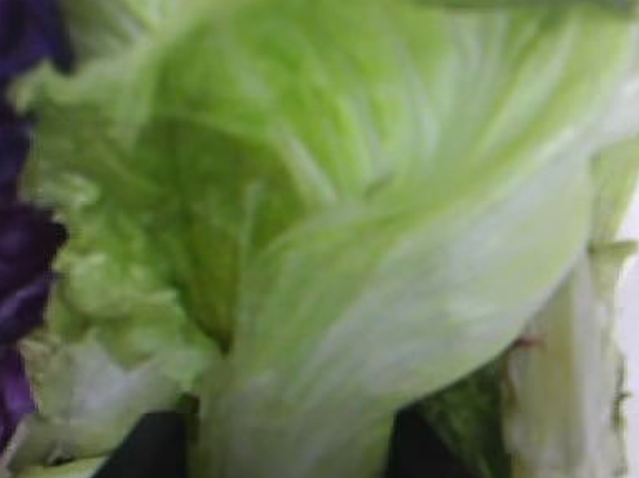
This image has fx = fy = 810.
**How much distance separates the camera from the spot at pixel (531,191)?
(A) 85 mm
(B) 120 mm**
(A)

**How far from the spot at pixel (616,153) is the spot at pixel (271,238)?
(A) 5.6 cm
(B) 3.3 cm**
(A)

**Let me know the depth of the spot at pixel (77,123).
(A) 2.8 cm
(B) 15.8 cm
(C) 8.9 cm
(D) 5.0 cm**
(C)

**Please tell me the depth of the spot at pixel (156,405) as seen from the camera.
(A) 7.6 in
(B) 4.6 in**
(B)

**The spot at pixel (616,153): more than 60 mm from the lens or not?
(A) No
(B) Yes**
(B)

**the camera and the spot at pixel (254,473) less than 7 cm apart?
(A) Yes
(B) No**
(B)

